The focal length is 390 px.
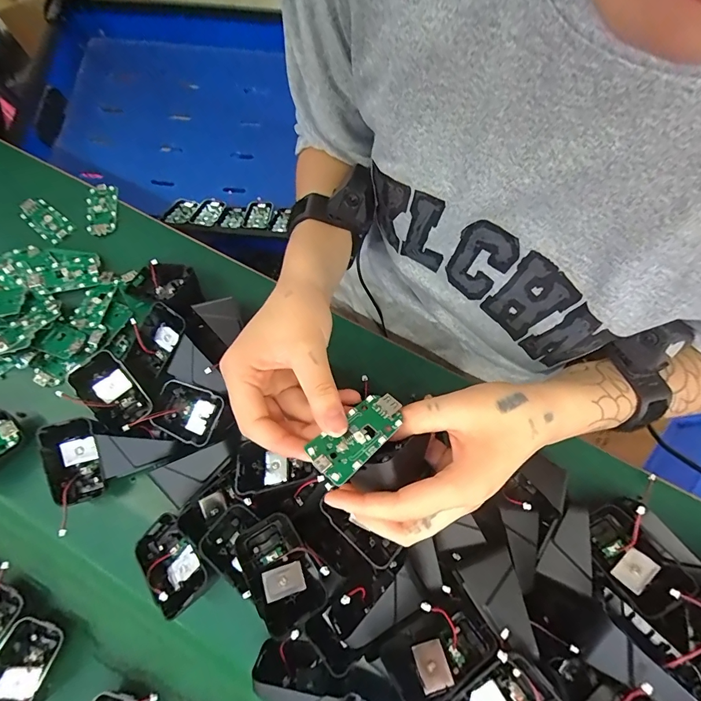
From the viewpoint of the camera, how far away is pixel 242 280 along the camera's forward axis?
0.399m

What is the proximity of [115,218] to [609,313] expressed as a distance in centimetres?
47.5

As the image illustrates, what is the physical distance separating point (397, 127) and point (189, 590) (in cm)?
35.3

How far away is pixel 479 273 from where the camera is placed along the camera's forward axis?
29.1 centimetres

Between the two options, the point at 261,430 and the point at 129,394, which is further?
the point at 129,394

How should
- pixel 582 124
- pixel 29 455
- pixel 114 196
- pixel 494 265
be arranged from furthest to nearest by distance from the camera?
pixel 114 196, pixel 29 455, pixel 494 265, pixel 582 124

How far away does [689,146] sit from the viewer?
16.2 centimetres

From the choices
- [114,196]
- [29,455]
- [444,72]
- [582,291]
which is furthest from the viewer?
[114,196]

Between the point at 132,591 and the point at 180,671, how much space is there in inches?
2.96

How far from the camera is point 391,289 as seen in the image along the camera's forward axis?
40.8 centimetres

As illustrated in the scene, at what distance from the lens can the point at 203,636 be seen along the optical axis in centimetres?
31.9

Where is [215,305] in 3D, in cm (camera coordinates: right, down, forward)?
(-12.4, -4.1, 35.5)

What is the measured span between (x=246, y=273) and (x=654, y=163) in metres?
0.338

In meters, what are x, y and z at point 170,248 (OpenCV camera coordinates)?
(-0.183, -0.104, 0.392)

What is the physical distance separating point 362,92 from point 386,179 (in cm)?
5.4

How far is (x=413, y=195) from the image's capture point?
0.264 meters

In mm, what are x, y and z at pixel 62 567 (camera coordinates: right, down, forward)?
(-254, 191, 340)

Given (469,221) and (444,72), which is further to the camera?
(469,221)

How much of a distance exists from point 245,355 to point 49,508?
270 millimetres

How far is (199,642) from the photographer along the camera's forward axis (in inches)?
12.53

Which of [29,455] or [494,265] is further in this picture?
[29,455]

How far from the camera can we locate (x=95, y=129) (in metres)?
0.764

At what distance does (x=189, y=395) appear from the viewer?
1.152 ft
